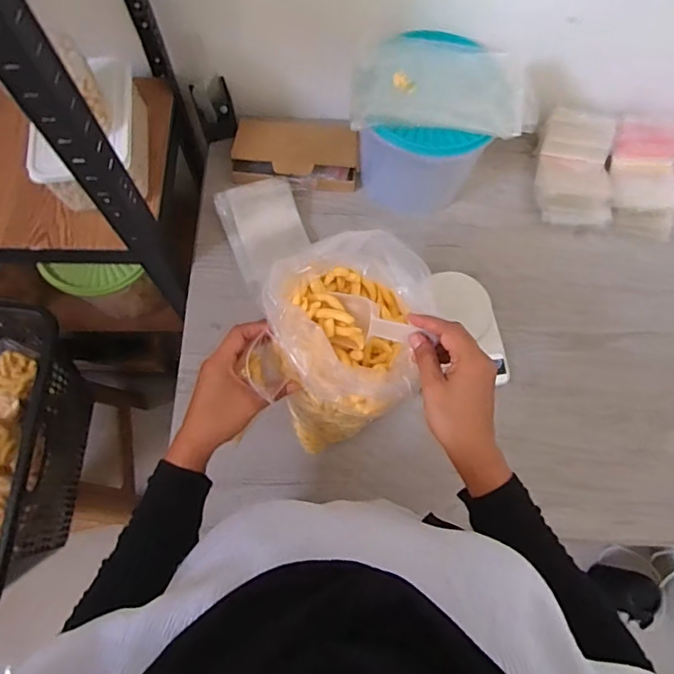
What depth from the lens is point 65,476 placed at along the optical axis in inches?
35.56

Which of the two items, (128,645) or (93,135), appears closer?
(128,645)

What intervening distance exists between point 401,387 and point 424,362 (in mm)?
43

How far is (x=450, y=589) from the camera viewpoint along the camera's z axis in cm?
30.9

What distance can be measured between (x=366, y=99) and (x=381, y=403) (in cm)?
42.0

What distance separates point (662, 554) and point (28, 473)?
145.4cm

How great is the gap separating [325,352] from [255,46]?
52.8 cm

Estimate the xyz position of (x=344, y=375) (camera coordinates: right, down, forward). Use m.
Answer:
(0.008, 0.040, 0.535)

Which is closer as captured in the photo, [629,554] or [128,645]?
[128,645]

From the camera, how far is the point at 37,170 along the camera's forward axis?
66.4 centimetres

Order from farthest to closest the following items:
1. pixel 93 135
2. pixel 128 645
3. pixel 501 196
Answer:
pixel 501 196 > pixel 93 135 > pixel 128 645

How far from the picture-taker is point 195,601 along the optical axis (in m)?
0.288

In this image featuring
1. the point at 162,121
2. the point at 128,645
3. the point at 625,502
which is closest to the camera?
the point at 128,645

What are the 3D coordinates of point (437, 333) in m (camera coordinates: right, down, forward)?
(0.094, -0.004, 0.480)

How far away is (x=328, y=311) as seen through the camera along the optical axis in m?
0.568

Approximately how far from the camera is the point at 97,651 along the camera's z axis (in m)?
0.272

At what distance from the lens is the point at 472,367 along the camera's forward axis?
17.68 inches

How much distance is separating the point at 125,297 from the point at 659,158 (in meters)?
0.993

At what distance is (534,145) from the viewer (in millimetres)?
921

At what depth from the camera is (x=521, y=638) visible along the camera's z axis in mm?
283

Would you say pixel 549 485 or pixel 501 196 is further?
pixel 501 196

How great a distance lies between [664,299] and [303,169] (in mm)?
613

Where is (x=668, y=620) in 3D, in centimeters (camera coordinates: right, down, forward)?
(83.7, 71.5, 129.6)
